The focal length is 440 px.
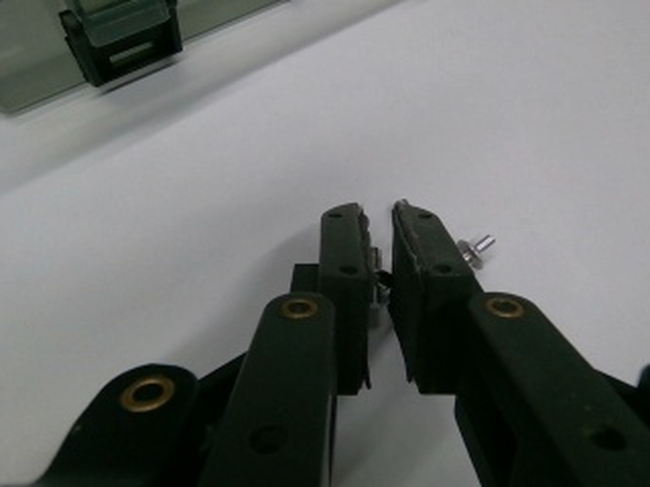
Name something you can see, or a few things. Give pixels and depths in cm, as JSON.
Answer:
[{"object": "small silver screw", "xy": [476, 248], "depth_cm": 11.9}]

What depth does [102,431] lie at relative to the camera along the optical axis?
0.177ft

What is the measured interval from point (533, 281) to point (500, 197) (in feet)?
0.086

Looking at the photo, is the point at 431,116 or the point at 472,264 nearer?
the point at 472,264

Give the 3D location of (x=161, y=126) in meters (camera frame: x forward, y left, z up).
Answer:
(0.126, 0.046, 0.033)

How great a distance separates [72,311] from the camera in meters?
0.103

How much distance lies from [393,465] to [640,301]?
0.083 meters

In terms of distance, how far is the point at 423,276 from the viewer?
7.4 cm

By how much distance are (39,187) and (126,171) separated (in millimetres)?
21

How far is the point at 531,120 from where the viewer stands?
5.56 inches

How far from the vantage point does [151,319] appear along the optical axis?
0.340 feet

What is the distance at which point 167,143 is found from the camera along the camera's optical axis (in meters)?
0.124

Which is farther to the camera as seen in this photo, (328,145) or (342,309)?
(328,145)

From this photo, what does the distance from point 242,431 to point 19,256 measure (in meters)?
0.087

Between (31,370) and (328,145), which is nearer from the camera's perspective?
(31,370)

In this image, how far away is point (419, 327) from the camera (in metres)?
0.076

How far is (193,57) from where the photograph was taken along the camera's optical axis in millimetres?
137

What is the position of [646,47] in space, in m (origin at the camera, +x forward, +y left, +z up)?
(0.163, -0.125, 0.076)
